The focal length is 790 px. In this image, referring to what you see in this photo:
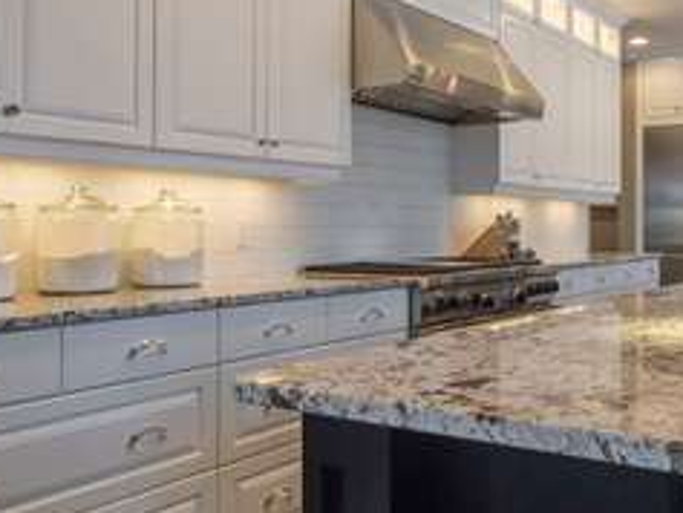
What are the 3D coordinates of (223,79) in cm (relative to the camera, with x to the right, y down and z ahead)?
(-36, -59, 269)

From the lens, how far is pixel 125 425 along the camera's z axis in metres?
2.12

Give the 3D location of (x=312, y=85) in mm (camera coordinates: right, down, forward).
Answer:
(-88, -645, 3000)

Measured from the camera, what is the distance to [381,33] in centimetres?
310

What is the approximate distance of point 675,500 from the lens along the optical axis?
74cm

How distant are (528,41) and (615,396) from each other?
384 cm

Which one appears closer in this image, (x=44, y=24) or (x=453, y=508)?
(x=453, y=508)

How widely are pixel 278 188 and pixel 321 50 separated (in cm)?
58

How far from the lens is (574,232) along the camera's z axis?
17.5 ft

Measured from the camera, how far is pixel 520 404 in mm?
736

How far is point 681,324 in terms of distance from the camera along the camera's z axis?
1346 millimetres

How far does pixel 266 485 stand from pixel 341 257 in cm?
128

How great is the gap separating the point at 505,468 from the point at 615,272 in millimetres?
3783

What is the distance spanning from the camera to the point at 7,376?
190 centimetres

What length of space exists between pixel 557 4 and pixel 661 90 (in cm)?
195

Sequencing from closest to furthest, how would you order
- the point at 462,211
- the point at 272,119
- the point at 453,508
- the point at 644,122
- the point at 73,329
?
1. the point at 453,508
2. the point at 73,329
3. the point at 272,119
4. the point at 462,211
5. the point at 644,122

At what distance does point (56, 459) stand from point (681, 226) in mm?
5078

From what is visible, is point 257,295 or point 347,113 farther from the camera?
point 347,113

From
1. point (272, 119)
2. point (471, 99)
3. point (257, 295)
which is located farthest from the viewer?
point (471, 99)

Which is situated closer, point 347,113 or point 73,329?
point 73,329

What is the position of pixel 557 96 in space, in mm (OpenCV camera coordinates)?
(1297, -959, 4509)

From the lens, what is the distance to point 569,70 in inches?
182

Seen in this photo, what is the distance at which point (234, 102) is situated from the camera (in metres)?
2.73
